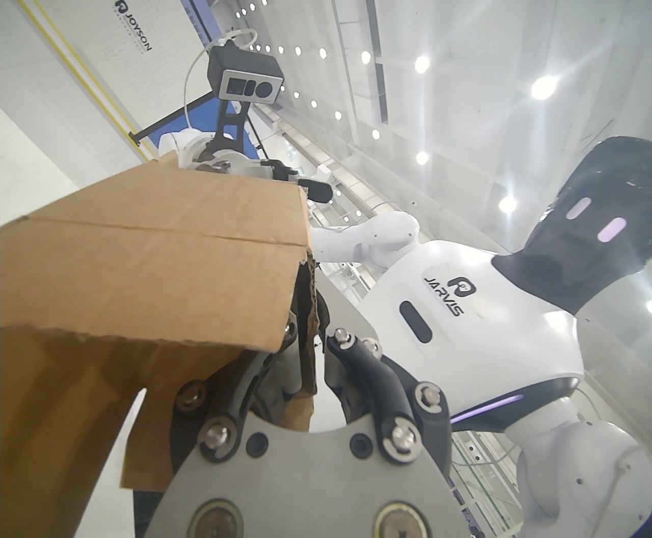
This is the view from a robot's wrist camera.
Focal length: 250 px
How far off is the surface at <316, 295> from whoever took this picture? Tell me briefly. In camera coordinates, the surface at <316, 295> has a depth of 0.12 m.
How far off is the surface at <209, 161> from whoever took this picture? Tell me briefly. In camera coordinates, the surface at <209, 161> has a depth of 0.29 m.
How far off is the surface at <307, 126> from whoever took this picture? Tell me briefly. In camera coordinates, the surface at <307, 126> has a depth of 6.94 m.
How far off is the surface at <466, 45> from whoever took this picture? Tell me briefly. In camera coordinates, the surface at <466, 45> has a depth of 3.04 m.
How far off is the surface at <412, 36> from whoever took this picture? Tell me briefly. In camera coordinates, the surface at <412, 36> has a depth of 3.51 m.
